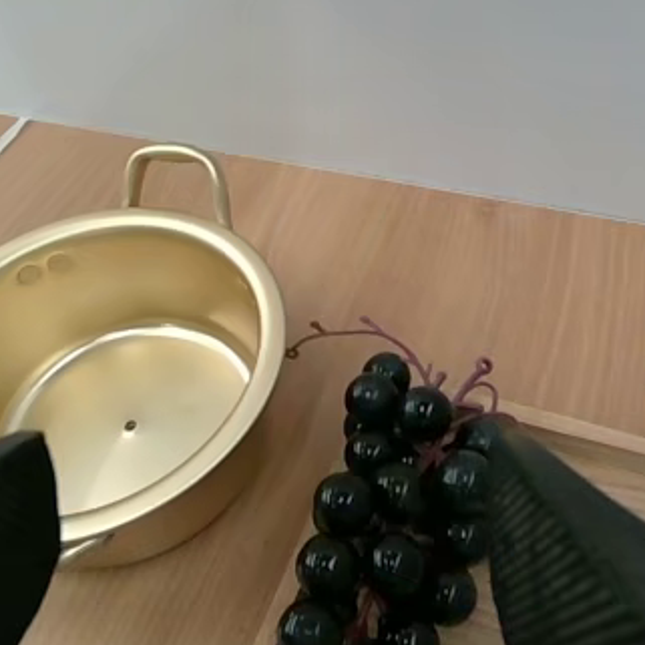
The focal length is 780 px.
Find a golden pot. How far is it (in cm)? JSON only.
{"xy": [119, 332], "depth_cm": 39.5}
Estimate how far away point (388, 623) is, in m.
0.254
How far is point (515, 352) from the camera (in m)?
0.376
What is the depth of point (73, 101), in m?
0.521
